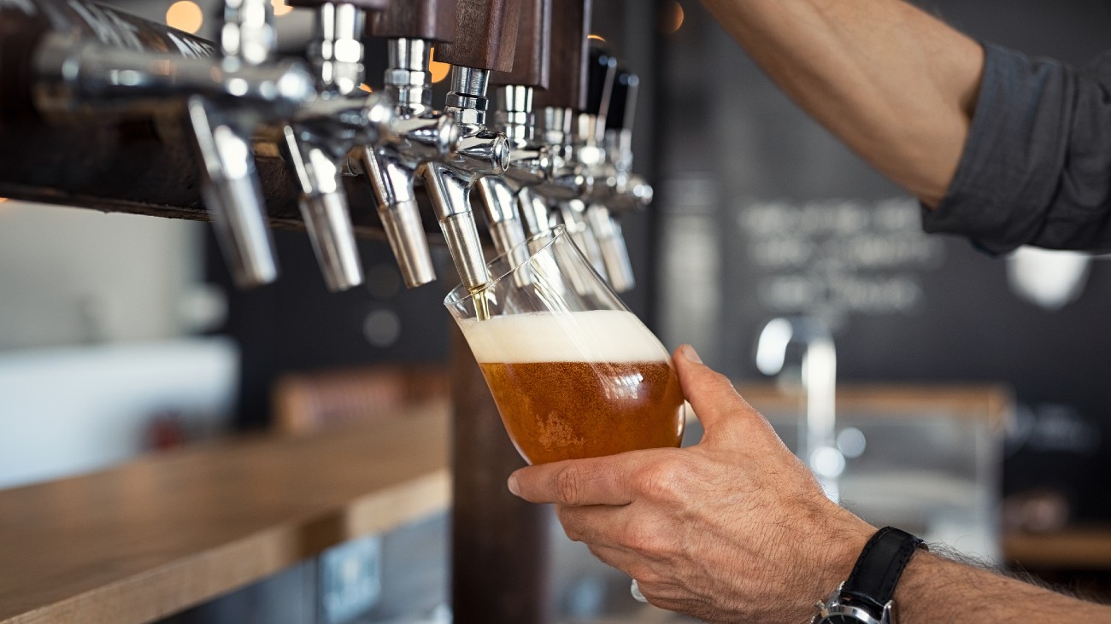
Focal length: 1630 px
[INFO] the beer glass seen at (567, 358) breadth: 7 centimeters
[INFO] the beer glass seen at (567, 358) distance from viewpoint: 70 centimeters
